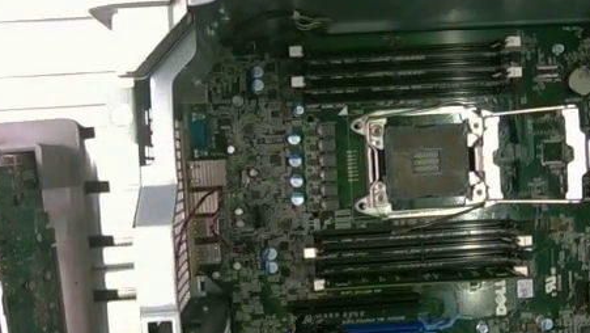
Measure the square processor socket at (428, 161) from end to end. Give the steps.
True size ≈ 5.9 cm
Endpoints: (385, 163), (469, 161)
Size in the image = √((469 − 385)² + (163 − 161)²) = 84 px
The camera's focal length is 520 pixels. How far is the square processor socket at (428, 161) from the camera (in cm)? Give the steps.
Distance from the camera = focal length × true size / size in the image = 520 × 5.9 / 84 = 36.5 cm
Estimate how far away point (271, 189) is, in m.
0.359
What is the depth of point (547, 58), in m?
0.363
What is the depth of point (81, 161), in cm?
37.6
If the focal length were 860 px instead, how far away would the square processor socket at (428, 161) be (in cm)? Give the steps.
Distance from the camera = focal length × true size / size in the image = 860 × 5.9 / 84 = 60.4 cm
